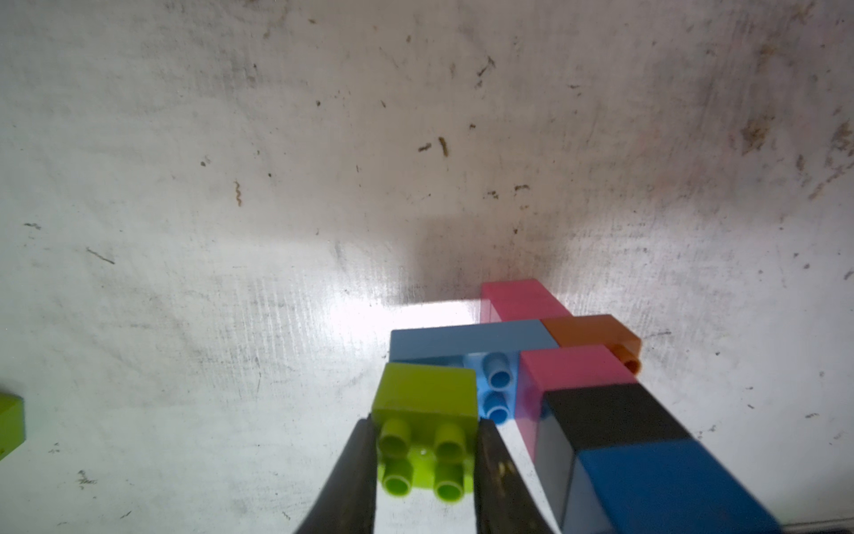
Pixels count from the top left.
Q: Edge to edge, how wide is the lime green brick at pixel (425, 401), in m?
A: 0.029
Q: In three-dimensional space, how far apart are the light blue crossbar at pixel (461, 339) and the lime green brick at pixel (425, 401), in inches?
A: 1.4
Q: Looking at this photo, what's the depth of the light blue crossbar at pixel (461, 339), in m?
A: 0.119
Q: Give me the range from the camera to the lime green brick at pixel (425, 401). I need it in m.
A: 0.089
